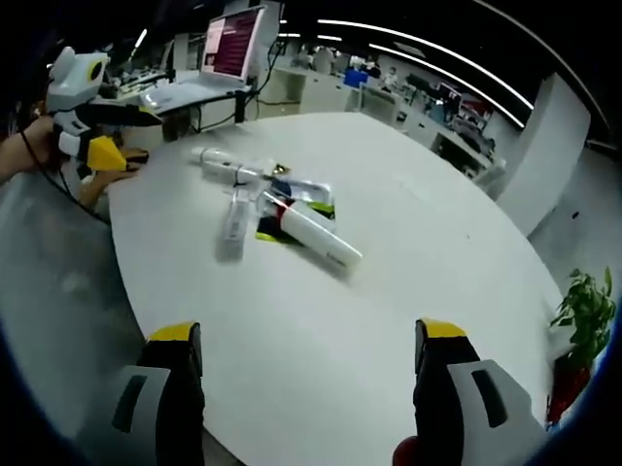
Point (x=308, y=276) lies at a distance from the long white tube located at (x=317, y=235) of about 5.4 centimeters.
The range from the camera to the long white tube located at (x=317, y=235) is 26.6 centimeters.
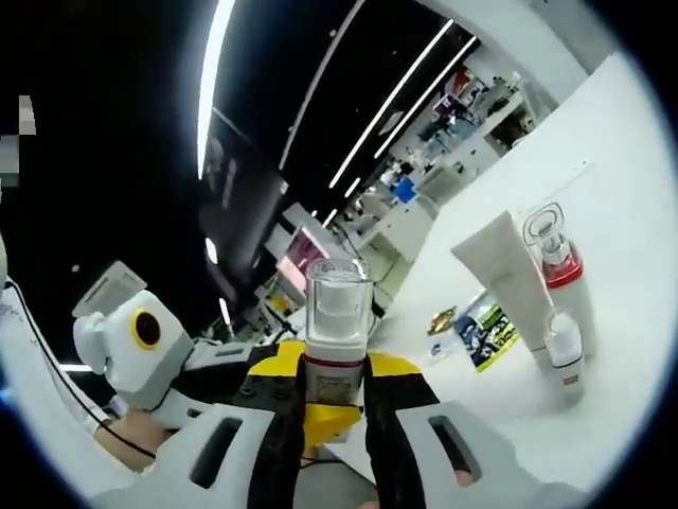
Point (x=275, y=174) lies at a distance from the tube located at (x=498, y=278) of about 46.5 centimeters.
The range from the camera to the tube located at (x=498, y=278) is 15.2 centimeters.
